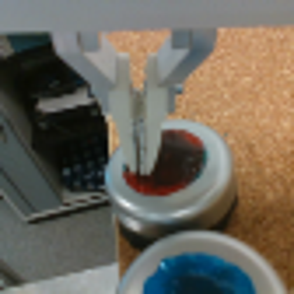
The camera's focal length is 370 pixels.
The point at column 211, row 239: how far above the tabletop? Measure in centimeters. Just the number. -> 3.7
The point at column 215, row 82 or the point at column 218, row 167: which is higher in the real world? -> point at column 218, row 167
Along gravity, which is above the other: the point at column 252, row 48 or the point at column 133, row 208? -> point at column 133, row 208
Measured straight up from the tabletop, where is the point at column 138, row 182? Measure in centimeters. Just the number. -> 4.1
